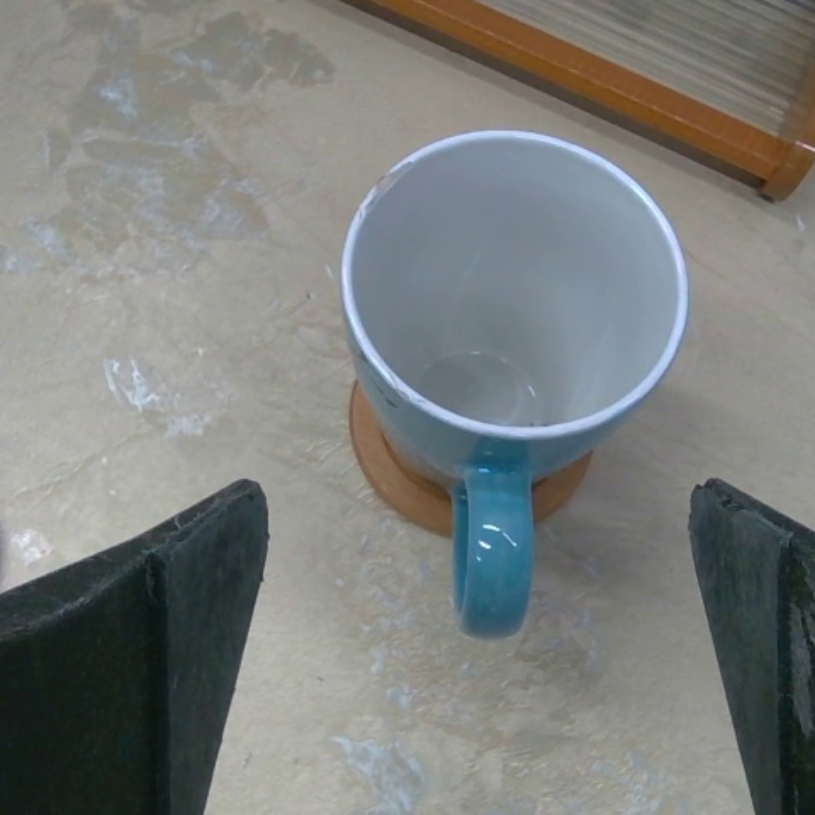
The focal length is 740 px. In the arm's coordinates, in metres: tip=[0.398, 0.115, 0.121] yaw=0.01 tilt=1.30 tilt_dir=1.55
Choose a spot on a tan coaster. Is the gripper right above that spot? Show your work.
Tan coaster: at (415, 496)
Spot straight below the gripper: (468, 523)
Offset right in the image: about -0.013 m
Offset up in the image: about 0.030 m
Image right, in the arm's axes = (cos(yaw), sin(yaw)) = (cos(0.01), sin(0.01)) = (1.000, 0.010)
Image up, in the arm's axes = (-sin(yaw), cos(yaw)) = (-0.010, 1.000)
Move = offset right * image right + offset up * image up = -0.013 * (1.000, 0.010) + 0.030 * (-0.010, 1.000) = (-0.013, 0.030) m
Goal = tip + move = (0.398, 0.115) + (-0.013, 0.030) = (0.385, 0.145) m
Length of the move = sqrt((-0.013)^2 + 0.030^2) = 0.033 m
Lined up (within 0.02 m)? 0.033 >= 0.02, so no
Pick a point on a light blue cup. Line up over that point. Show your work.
Light blue cup: at (515, 272)
Spot straight below the gripper: (468, 523)
Offset right in the image: about 0.015 m
Offset up in the image: about 0.085 m
Image right, in the arm's axes = (cos(yaw), sin(yaw)) = (cos(0.01), sin(0.01)) = (1.000, 0.010)
Image up, in the arm's axes = (-sin(yaw), cos(yaw)) = (-0.010, 1.000)
Move = offset right * image right + offset up * image up = 0.015 * (1.000, 0.010) + 0.085 * (-0.010, 1.000) = (0.014, 0.085) m
Goal = tip + move = (0.398, 0.115) + (0.014, 0.085) = (0.412, 0.200) m
Length of the move = sqrt(0.014^2 + 0.085^2) = 0.086 m
Lined up before moving (within 0.02 m)? 0.086 >= 0.02, so no
